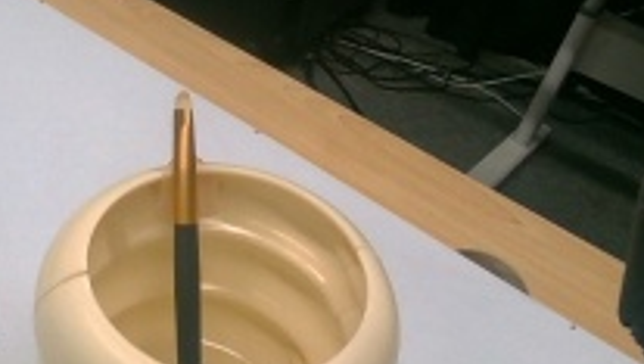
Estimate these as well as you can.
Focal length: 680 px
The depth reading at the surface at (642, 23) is 1.68 metres.
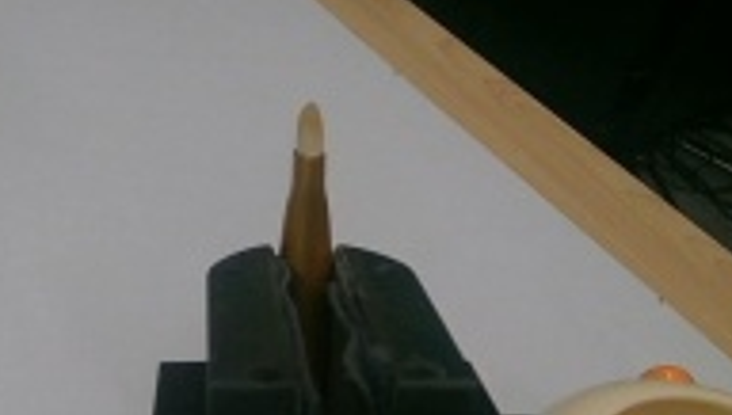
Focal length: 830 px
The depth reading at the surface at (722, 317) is 0.44 metres.
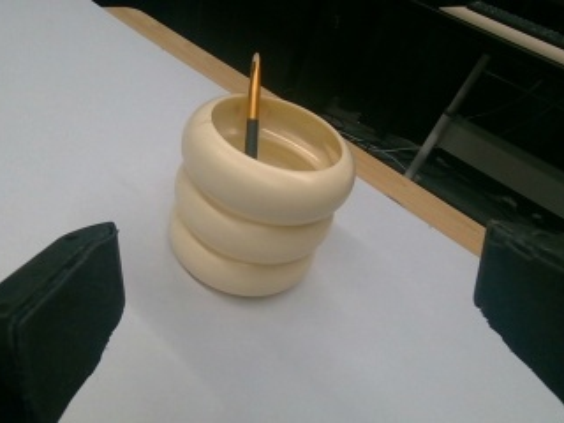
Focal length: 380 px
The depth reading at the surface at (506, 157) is 1.56 metres.
